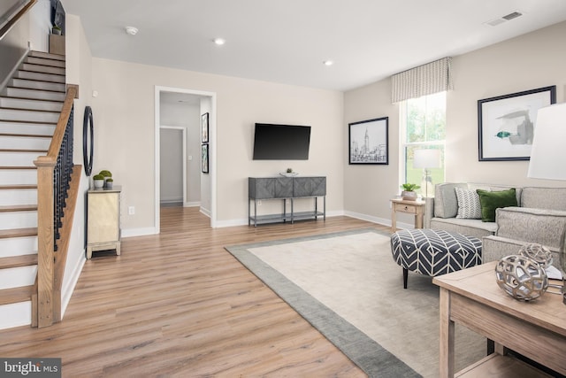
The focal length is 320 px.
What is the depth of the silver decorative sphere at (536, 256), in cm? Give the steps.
Opposite edges: (522, 246), (552, 263)
True size ≈ 13.5 cm
Size in the image = √((552 − 522)² + (263 − 246)²) = 34 px
Depth = focal length × true size ÷ size in the image = 320 × 13.5 ÷ 34 = 127.1 cm
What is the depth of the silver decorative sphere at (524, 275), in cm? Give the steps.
Opposite edges: (496, 278), (547, 278)
True size ≈ 17.6 cm
Size in the image = 547 − 496 = 51 px
Depth = focal length × true size ÷ size in the image = 320 × 17.6 ÷ 51 = 110.4 cm
